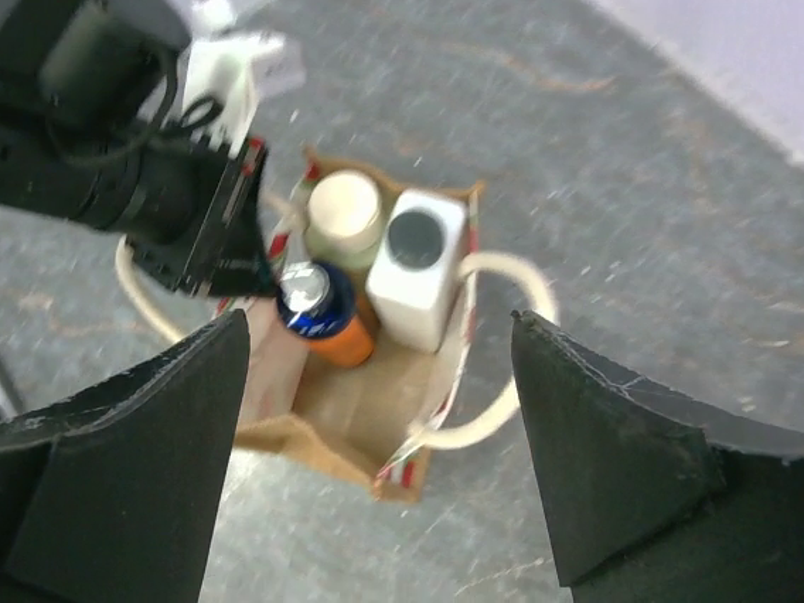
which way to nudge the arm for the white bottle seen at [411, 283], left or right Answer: Right
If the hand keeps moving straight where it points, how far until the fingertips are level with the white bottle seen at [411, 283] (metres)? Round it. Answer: 0.12 metres
